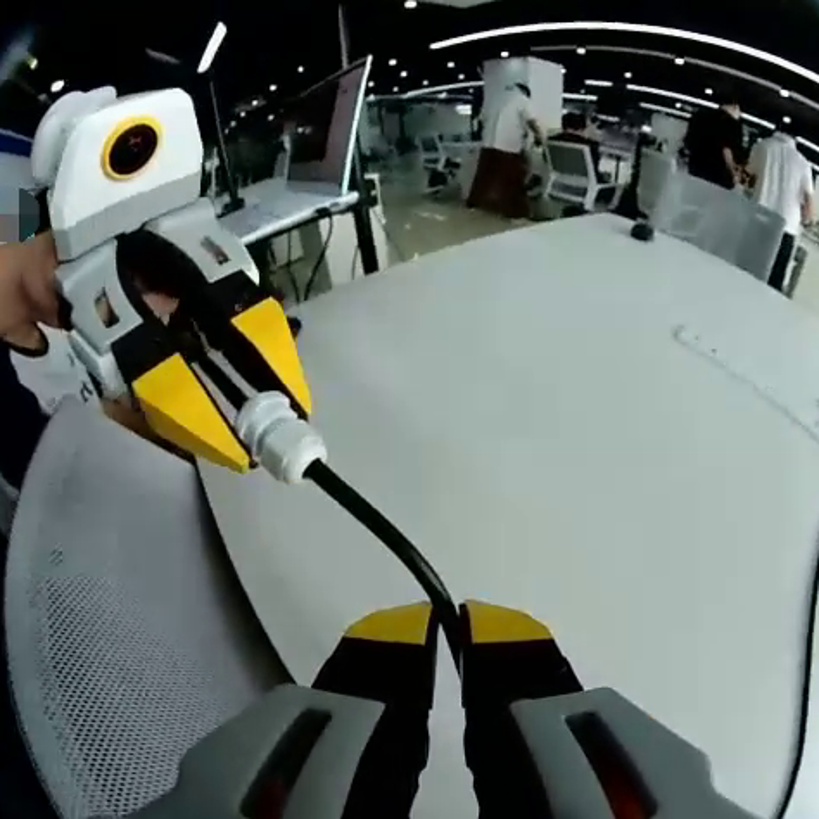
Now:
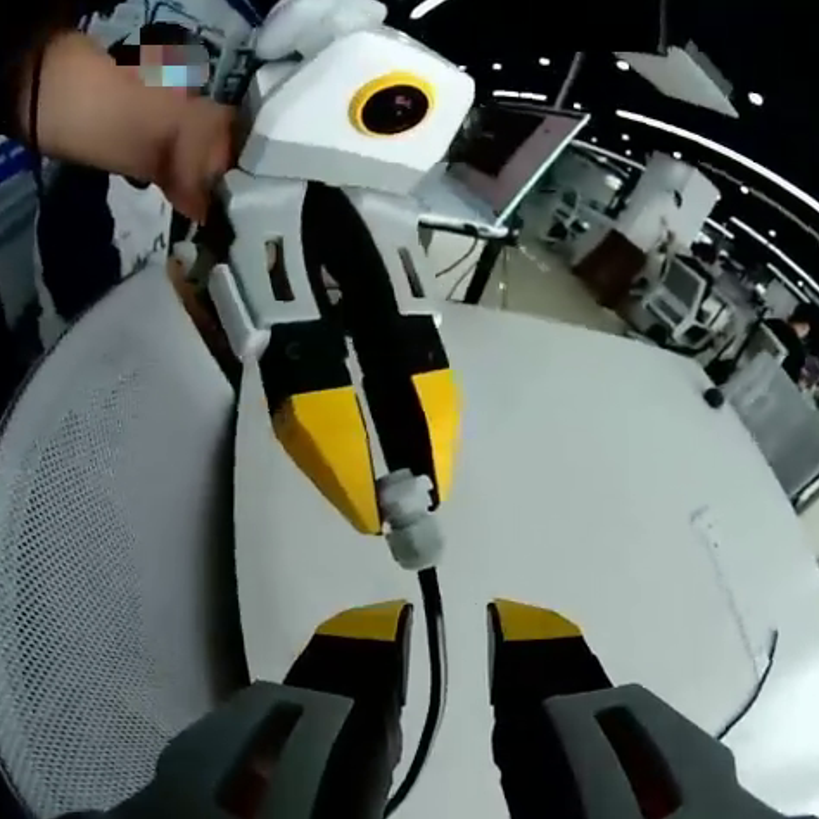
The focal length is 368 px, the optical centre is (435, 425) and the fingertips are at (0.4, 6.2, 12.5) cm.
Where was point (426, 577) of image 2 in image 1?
[318, 474]
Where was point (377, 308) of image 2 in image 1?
[197, 291]
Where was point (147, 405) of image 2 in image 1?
[112, 508]
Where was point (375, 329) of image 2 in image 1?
[201, 306]
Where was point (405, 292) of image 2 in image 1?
[212, 267]
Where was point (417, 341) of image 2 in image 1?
[232, 295]
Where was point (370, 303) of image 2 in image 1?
[192, 291]
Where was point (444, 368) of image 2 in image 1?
[262, 301]
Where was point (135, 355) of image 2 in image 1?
[80, 471]
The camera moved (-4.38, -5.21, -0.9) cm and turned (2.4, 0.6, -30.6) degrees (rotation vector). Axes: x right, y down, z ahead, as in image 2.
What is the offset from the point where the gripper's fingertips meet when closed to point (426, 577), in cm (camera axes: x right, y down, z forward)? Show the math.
In image 1: (318, 474)
Lens distortion: small
Without the rotation = (318, 474) rotated by (-2.4, -0.6, 30.6) degrees = (301, 421)
Parallax in y = 421 - 577 = -156 px
Pixels from centre = 421 - 425 = -4 px
Depth = (focal length × move down - pixels from centre × move ahead) / parallax = (368 × (-5.21) - (-4) × (-0.9)) / (-156) = (-1917.28 - 3.6) / (-156) = -1920.88 / (-156) = 12.3 cm
Right of the camera ≈ -0.3 cm
Down from the camera ≈ 5.4 cm
Offset = (right, down, depth) - fingertips = (-0.3, 5.4, 12.3) - (0.4, 6.2, 12.5) = (-0.7, -0.8, -0.2) cm
If I closed now, would that point be between the fingertips? yes
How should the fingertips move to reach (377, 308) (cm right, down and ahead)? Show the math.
In image 1: (197, 291)
Lens distortion: too large to triangulate
Depth by eye ≈ 13.2 cm
Right of the camera ≈ -2.2 cm
Down from the camera ≈ -4.4 cm
Offset = (right, down, depth) - fingertips = (-2.2, -4.4, 13.2) - (0.4, 6.2, 12.5) = (-2.6, -10.6, 0.7) cm
If I closed now, would that point be between the fingertips? no
